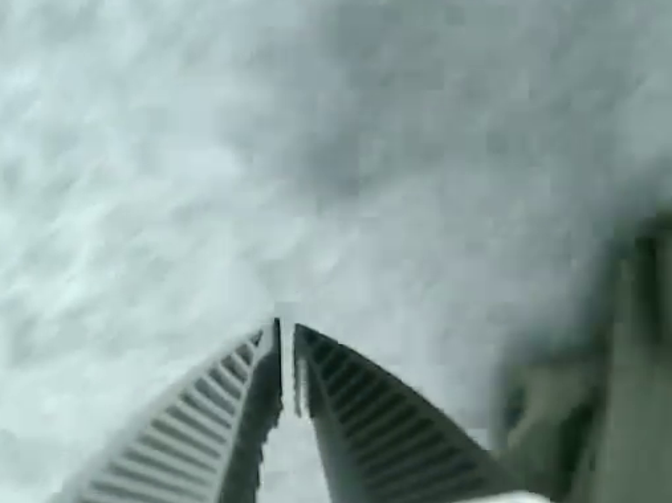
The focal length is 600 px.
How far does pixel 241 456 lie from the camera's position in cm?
9.6

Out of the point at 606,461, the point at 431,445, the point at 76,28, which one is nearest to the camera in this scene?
the point at 431,445

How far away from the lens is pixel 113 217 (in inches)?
6.28

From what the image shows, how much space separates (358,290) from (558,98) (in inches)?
2.85

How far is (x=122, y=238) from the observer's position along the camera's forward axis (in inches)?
6.35

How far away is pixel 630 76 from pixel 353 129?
0.071 metres

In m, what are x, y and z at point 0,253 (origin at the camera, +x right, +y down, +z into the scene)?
(-0.090, 0.001, 0.162)

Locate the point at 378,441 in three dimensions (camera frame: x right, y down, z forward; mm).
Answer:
(7, 30, 95)

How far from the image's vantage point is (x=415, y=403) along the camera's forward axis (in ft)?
0.341

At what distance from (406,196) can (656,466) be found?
116 millimetres

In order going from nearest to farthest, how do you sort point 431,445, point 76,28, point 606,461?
point 431,445 → point 76,28 → point 606,461

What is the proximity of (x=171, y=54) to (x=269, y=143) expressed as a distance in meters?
0.032

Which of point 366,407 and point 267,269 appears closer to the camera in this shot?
point 366,407

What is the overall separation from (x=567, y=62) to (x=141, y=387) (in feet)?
0.479

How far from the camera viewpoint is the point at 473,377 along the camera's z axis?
0.577ft

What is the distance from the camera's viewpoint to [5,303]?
0.546 ft

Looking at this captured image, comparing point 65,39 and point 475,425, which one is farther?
point 475,425

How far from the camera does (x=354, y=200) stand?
0.523ft

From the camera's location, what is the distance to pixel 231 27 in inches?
5.75

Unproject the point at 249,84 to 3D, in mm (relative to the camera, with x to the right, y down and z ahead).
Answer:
(-22, -42, 150)

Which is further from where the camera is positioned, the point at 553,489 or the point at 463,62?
the point at 553,489

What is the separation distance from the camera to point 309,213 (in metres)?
0.160

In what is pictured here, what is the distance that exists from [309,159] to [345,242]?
0.081 feet
